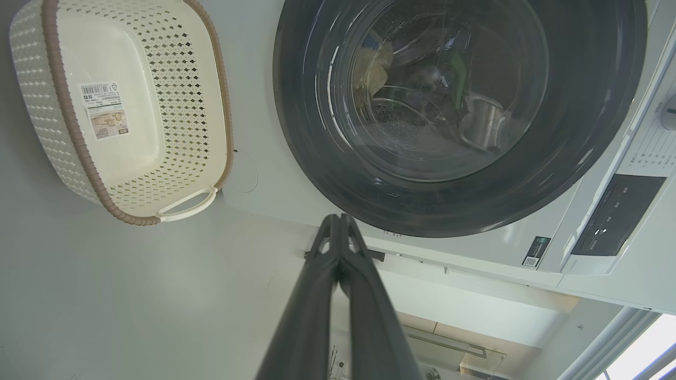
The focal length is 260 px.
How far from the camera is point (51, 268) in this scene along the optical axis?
0.36m

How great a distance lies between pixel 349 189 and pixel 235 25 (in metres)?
0.33

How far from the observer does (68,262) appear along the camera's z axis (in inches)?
15.23

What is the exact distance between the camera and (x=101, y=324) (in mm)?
447

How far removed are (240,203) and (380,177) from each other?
30.9 centimetres

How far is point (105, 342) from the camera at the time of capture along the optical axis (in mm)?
458

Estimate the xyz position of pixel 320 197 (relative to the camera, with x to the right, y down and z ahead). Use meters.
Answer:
(-0.036, 0.027, 0.515)

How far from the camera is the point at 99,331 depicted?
44.4 cm

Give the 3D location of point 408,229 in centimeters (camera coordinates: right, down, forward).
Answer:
(12.5, 8.2, 46.0)

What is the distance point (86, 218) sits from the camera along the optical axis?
40.7 centimetres

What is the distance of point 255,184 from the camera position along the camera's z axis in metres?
0.54

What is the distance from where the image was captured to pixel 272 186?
52.8 cm

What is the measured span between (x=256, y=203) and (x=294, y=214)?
8.7 centimetres

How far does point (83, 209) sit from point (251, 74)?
1.162 feet

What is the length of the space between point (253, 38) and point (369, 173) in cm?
30.3

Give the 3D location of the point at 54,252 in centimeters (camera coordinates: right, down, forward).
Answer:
(-43.0, 10.4, 36.6)

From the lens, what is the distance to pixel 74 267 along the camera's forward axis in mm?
396
